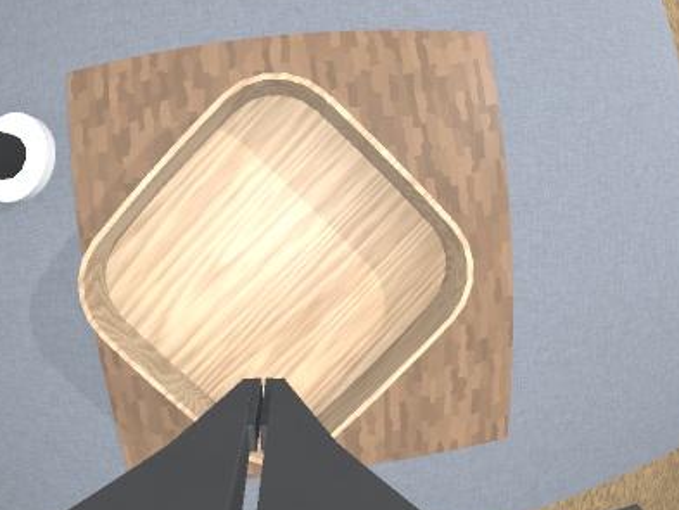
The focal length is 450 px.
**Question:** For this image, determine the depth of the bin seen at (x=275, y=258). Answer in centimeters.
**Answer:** 40.6 cm

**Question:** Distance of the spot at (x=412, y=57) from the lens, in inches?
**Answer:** 16.1 in

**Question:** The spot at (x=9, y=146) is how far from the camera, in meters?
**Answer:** 0.316 m

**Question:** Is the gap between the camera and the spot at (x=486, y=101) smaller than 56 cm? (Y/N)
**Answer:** Y

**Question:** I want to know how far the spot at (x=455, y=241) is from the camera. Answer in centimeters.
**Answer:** 38.6 cm

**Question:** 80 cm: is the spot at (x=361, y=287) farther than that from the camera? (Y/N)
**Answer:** N

